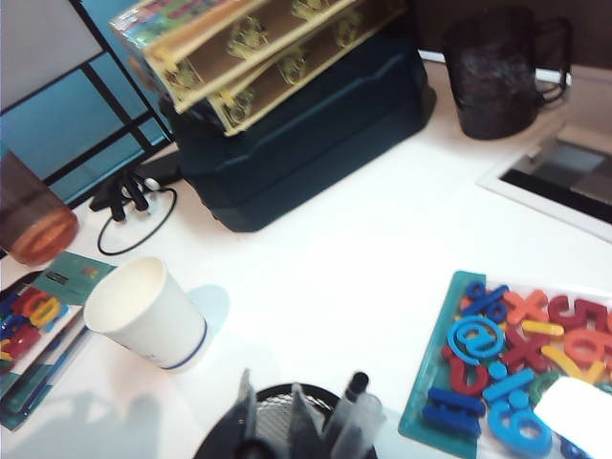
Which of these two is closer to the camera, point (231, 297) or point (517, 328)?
point (517, 328)

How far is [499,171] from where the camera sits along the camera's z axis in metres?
0.394

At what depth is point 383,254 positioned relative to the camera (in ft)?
1.240

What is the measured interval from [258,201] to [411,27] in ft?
0.936

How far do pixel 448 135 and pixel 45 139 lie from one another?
2.619m

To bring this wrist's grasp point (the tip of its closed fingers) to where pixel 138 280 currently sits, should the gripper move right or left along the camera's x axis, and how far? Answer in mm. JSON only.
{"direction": "left", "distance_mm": 139}

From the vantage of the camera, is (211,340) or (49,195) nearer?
(211,340)

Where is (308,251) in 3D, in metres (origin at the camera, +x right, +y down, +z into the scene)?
(-0.003, 0.023, 0.419)

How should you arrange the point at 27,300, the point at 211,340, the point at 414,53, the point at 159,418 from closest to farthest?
the point at 159,418 < the point at 211,340 < the point at 414,53 < the point at 27,300

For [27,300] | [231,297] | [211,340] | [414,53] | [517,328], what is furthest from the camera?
[27,300]

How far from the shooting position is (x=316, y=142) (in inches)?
17.32

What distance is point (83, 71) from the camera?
2.401 m

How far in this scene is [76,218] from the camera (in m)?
0.654

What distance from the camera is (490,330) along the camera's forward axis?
283 millimetres

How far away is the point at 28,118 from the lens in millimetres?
2377

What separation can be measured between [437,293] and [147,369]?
262mm

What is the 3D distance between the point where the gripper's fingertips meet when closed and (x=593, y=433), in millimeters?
207

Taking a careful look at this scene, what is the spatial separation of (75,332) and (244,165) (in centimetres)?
24.5

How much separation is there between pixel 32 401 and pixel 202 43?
0.374 meters

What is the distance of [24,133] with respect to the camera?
2.386m

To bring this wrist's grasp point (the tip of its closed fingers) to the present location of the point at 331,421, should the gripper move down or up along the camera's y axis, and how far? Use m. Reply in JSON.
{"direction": "down", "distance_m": 0.044}

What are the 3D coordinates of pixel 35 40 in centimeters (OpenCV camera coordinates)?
(-125.0, -85.1, 197.2)

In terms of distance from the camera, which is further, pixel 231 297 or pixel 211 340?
pixel 231 297

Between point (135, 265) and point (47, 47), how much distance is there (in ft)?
7.029

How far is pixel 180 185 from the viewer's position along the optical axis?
2.056 ft

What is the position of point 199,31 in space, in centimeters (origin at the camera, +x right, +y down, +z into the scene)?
(-10.0, -17.6, 39.1)

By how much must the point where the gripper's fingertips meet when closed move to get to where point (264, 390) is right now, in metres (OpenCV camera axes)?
(-0.014, 0.042, 0.117)
